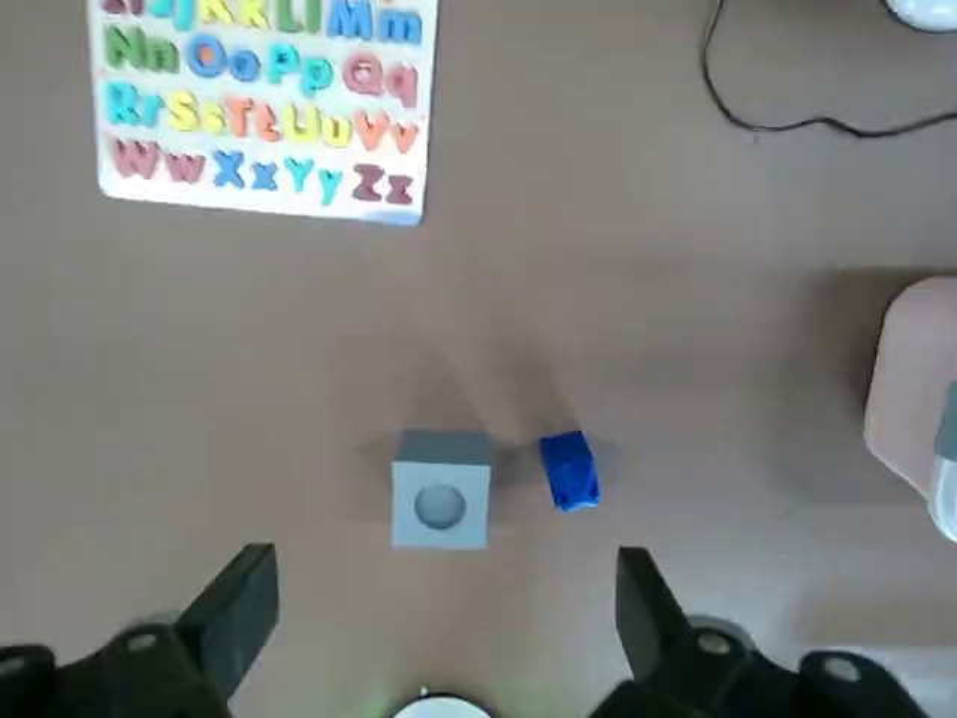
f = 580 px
Question: In the image, does the grey block at 440,467 appear to the left of the gripper?
Answer: Yes

Question: Should the gripper move right or left so that it ends up farther from the irregular blue toy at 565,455?
Answer: left

